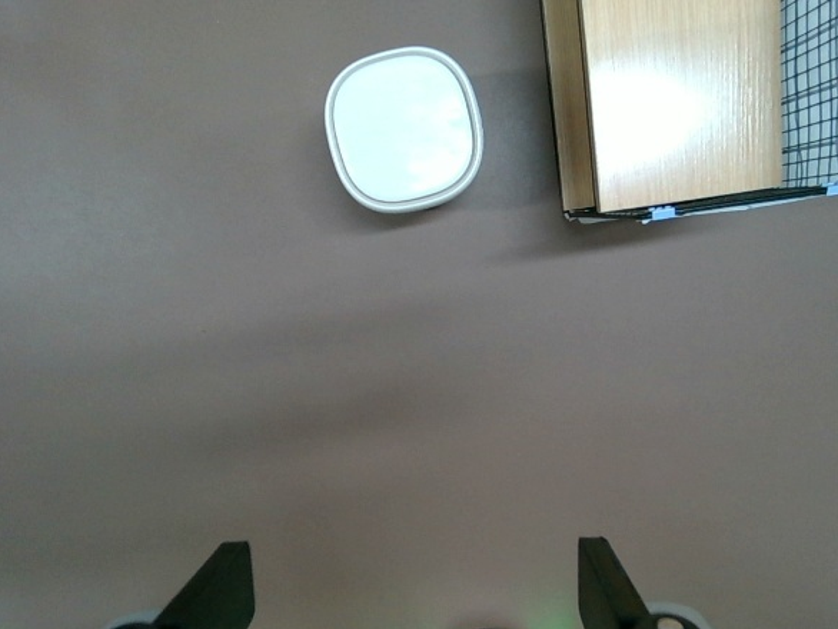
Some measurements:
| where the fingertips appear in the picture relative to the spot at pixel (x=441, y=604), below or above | above |
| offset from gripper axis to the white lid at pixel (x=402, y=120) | left by 1.5 inches, then up by 8.0 inches |
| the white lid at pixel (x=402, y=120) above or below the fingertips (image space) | above |
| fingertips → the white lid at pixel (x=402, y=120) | 15.8 inches |
